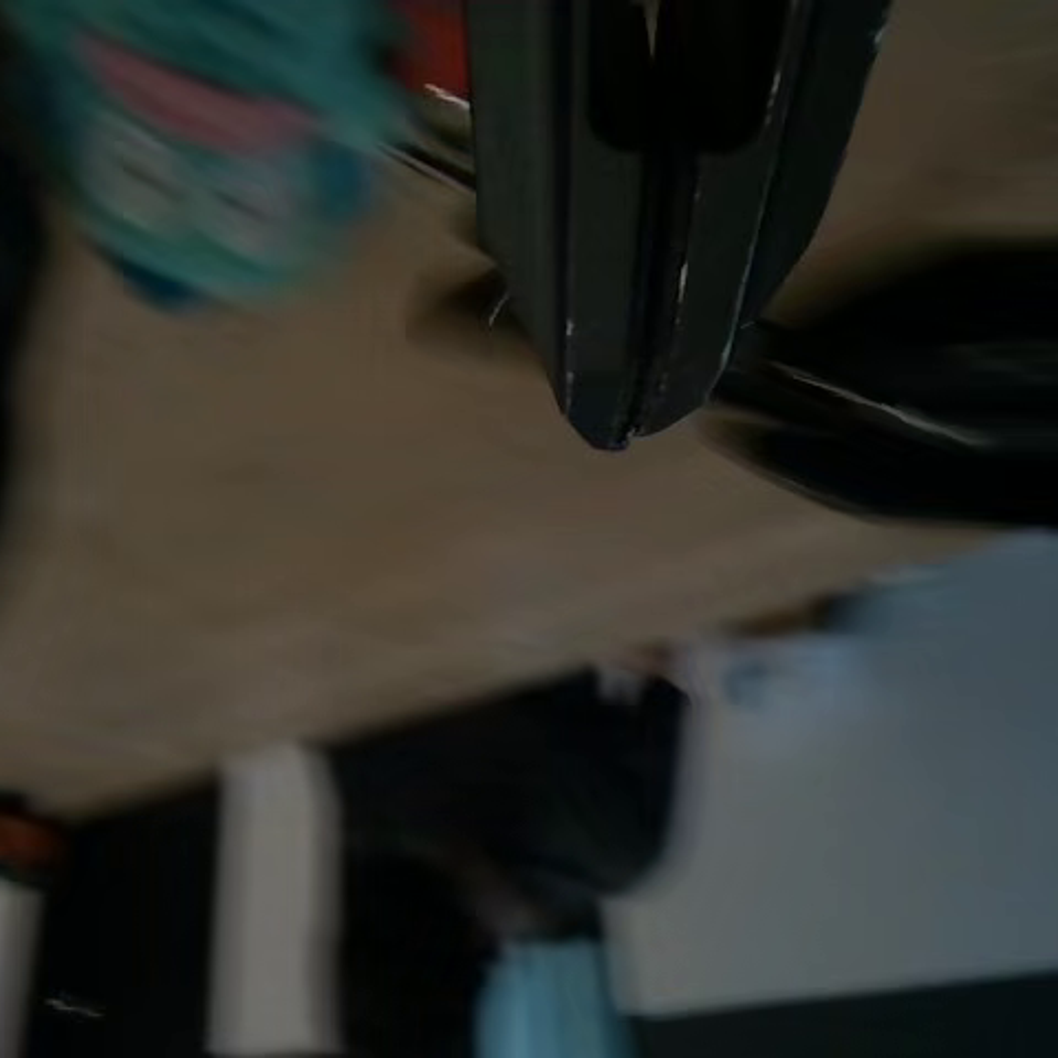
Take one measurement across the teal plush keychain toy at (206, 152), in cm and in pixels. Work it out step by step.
True span ≈ 8.1 cm
Edges: (51, 152), (369, 152)
Span in pixels = 369 − 51 = 318 px
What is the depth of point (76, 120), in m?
0.21
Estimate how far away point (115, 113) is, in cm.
20.5
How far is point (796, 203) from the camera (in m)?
0.07
